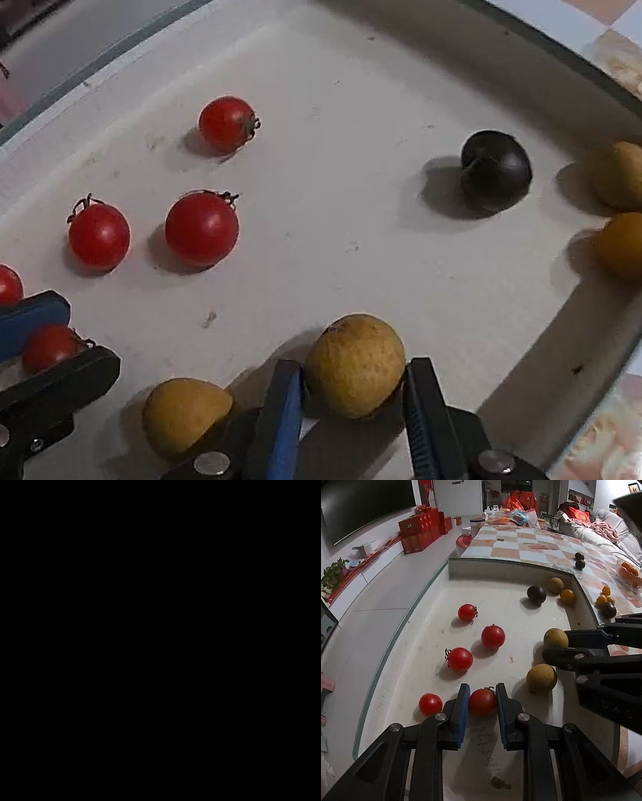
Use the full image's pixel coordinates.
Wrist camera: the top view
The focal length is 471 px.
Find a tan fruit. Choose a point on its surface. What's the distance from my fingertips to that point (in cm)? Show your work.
Where the fingertips would meet: pixel (354, 386), depth ~ 12.9 cm
Tan fruit: pixel (353, 366), depth ~ 10.9 cm
Forward = object depth - fingertip depth = 10.9 - 12.9 = -2.0 cm
Right of the fingertips ~ 0.0 cm
Down from the fingertips ~ -1.1 cm
Straight-line distance = sqrt(forward**2 + right**2 + down**2) = sqrt((-2.0)**2 + 0.0**2 + (-1.1)**2) = 2.3 cm
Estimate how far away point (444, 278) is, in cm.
14.6
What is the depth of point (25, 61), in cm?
112.7
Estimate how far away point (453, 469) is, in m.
0.08
